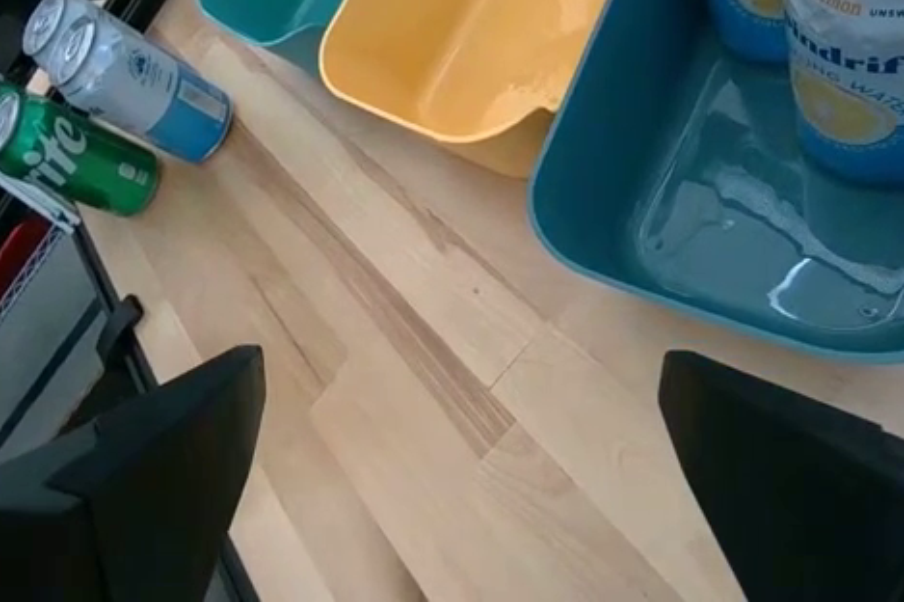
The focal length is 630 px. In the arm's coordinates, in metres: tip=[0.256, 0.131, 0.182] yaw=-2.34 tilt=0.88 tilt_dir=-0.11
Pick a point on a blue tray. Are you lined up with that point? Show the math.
Blue tray: at (687, 209)
Spot straight below the gripper: (705, 416)
Gap right in the picture ≈ 0.003 m
Gap up in the picture ≈ 0.090 m
Picture right, in the arm's axes = (cos(yaw), sin(yaw)) = (cos(-2.34), sin(-2.34)) = (-0.696, -0.718)
Picture up, in the arm's axes = (-sin(yaw), cos(yaw)) = (0.718, -0.696)
Move = gap right × picture right + gap up × picture up = 0.003 × (-0.696, -0.718) + 0.090 × (0.718, -0.696) = (0.063, -0.065) m
Goal = tip + move = (0.256, 0.131) + (0.063, -0.065) = (0.319, 0.066) m
Length of the move = √(0.063² + (-0.065)²) = 0.091 m
Lined up (within 0.02 m)? 0.091 ≥ 0.02, so no
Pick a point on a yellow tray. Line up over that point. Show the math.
Yellow tray: at (465, 20)
Spot straight below the gripper: (705, 416)
Gap right in the picture ≈ -0.107 m
Gap up in the picture ≈ 0.240 m
Picture right, in the arm's axes = (cos(yaw), sin(yaw)) = (cos(-2.34), sin(-2.34)) = (-0.696, -0.718)
Picture up, in the arm's axes = (-sin(yaw), cos(yaw)) = (0.718, -0.696)
Move = gap right × picture right + gap up × picture up = -0.107 × (-0.696, -0.718) + 0.240 × (0.718, -0.696) = (0.247, -0.090) m
Goal = tip + move = (0.256, 0.131) + (0.247, -0.090) = (0.503, 0.041) m
Length of the move = √(0.247² + (-0.090)²) = 0.263 m
Already lined up (within 0.02 m)? 0.263 ≥ 0.02, so no
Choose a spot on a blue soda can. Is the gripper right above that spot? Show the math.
Blue soda can: at (122, 80)
Spot straight below the gripper: (705, 416)
Gap right in the picture ≈ -0.320 m
Gap up in the picture ≈ 0.226 m
Picture right, in the arm's axes = (cos(yaw), sin(yaw)) = (cos(-2.34), sin(-2.34)) = (-0.696, -0.718)
Picture up, in the arm's axes = (-sin(yaw), cos(yaw)) = (0.718, -0.696)
Move = gap right × picture right + gap up × picture up = -0.320 × (-0.696, -0.718) + 0.226 × (0.718, -0.696) = (0.385, 0.072) m
Goal = tip + move = (0.256, 0.131) + (0.385, 0.072) = (0.641, 0.203) m
Length of the move = √(0.385² + 0.072²) = 0.392 m
Lined up (within 0.02 m)? 0.392 ≥ 0.02, so no
